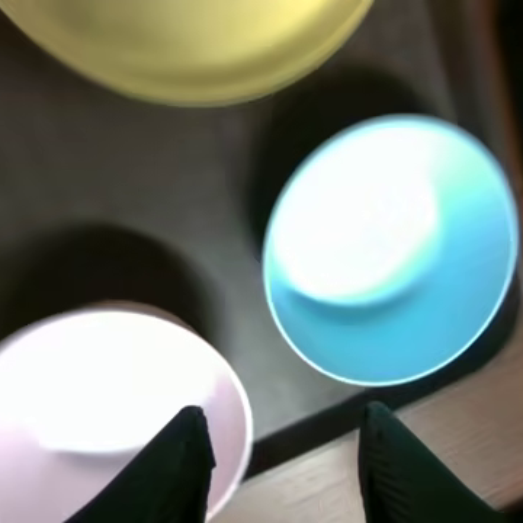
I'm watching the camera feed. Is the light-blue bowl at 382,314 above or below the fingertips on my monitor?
Above
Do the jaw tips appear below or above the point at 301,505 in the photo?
Above
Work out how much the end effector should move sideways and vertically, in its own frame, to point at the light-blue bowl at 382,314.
58 mm to the right; 64 mm down
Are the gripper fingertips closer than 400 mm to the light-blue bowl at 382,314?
Yes
